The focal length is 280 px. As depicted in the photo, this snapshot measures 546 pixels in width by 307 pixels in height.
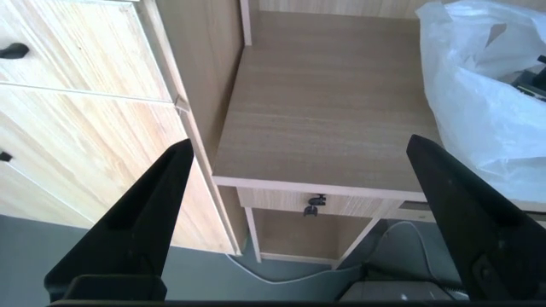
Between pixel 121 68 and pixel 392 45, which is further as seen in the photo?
pixel 392 45

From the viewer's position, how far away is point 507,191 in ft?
1.264

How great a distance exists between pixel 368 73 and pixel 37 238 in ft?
4.597

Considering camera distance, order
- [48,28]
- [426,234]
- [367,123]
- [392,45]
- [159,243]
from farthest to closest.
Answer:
1. [426,234]
2. [392,45]
3. [367,123]
4. [48,28]
5. [159,243]

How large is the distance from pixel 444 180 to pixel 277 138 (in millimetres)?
381

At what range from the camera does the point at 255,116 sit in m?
0.502

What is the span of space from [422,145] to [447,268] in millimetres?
1175

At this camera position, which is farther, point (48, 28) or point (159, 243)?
point (48, 28)

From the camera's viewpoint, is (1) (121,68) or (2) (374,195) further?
(2) (374,195)

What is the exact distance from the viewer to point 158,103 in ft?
1.211

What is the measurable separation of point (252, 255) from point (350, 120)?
0.747 meters

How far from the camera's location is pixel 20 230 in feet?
3.832

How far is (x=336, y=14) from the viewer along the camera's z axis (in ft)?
2.260

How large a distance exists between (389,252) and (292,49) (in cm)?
85.5

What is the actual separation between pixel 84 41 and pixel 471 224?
0.373m

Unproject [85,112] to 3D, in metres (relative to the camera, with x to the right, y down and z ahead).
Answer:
(-0.276, -0.071, 0.410)

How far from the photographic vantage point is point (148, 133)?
0.431 m

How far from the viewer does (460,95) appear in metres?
0.346

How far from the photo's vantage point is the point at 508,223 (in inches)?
3.18

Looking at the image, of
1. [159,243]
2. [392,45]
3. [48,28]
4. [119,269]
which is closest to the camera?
[119,269]

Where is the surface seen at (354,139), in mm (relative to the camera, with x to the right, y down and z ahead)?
(137, -37, 478)

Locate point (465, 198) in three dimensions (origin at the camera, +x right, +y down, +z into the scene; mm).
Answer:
(62, 12, 91)

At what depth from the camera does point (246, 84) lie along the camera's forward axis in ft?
1.792
